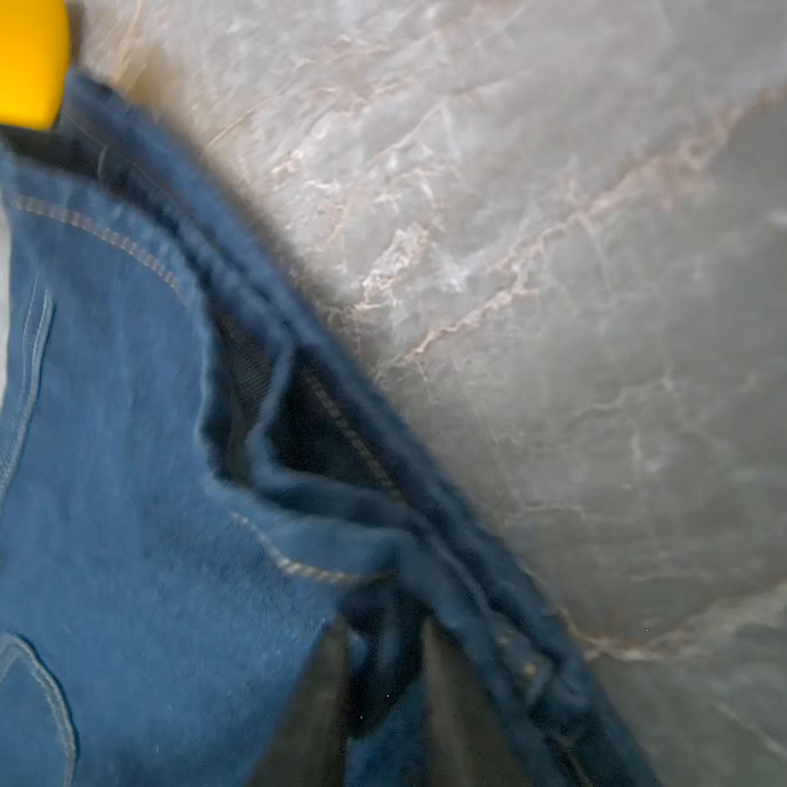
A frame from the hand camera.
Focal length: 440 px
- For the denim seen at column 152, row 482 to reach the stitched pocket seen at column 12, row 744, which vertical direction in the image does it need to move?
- Down.
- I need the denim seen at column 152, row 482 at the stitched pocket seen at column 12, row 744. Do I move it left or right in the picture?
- Left.
